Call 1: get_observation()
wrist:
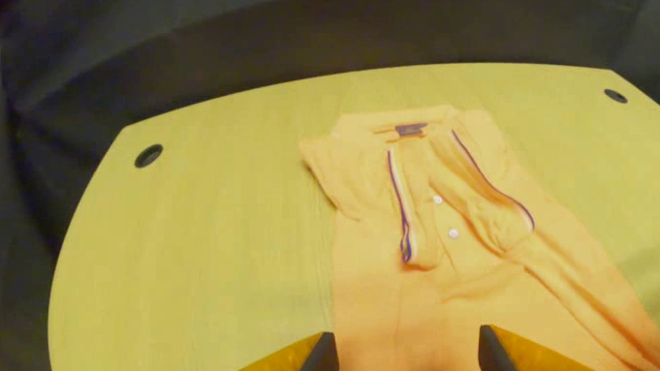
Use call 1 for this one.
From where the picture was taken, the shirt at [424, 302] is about 204 mm away.
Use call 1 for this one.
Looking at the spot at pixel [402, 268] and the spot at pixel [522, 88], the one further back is the spot at pixel [522, 88].
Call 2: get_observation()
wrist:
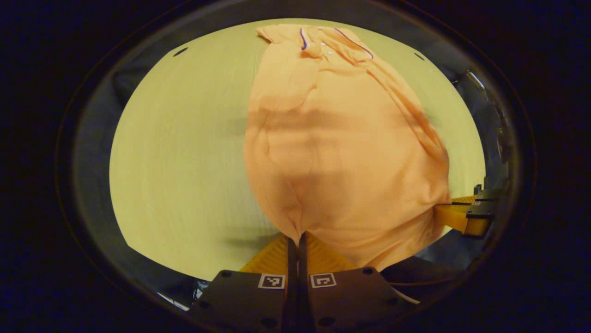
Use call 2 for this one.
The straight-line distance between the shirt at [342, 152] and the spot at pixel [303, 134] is 43 mm.
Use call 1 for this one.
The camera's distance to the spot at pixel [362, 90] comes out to 491 mm.
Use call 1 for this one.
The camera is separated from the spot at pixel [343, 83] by 521 mm.
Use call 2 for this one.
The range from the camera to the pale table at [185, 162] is 143 mm.
